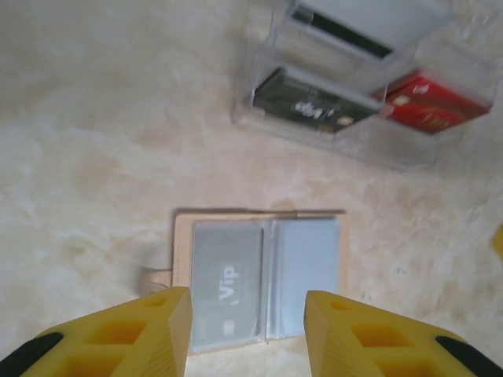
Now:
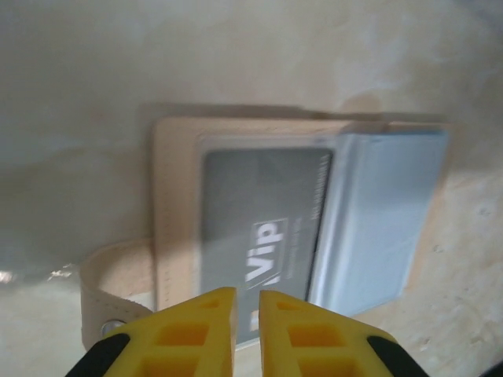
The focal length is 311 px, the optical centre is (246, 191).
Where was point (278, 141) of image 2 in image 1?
[233, 224]
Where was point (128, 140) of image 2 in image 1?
[163, 223]
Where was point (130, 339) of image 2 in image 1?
on the gripper
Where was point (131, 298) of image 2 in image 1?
hidden
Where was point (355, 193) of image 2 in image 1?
[281, 252]
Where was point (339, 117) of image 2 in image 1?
[269, 212]
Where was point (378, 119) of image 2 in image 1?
[294, 212]
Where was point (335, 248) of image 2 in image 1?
[273, 286]
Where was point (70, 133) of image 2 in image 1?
[140, 221]
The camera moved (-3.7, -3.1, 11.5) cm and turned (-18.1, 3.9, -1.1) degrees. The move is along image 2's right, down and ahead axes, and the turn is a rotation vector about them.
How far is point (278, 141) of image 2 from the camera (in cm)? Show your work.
In image 1: (233, 224)
Lens distortion: small
Without the rotation = (233, 224) rotated by (18.1, -3.9, 1.1) degrees = (211, 124)
Shift in x = 211 - 278 = -67 px
Pixels from centre = 211 - 246 = -35 px
Depth = (focal length × move right - pixels from centre × move ahead) / shift = (311 × (-3.7) - (-35) × 11.5) / (-67) = (-1150.7 - (-402.5)) / (-67) = -748.2 / (-67) = 11.2 cm
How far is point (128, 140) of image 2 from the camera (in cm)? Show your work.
In image 1: (163, 223)
Lens distortion: small
Without the rotation = (163, 223) rotated by (18.1, -3.9, 1.1) degrees = (138, 121)
Shift in y = 121 - 140 = -19 px
Pixels from centre = 121 - 191 = -70 px
Depth = (focal length × move down - pixels from centre × move ahead) / shift = (311 × (-3.1) - (-70) × 11.5) / (-19) = (-964.1 - (-805)) / (-19) = -159.1 / (-19) = 8.4 cm
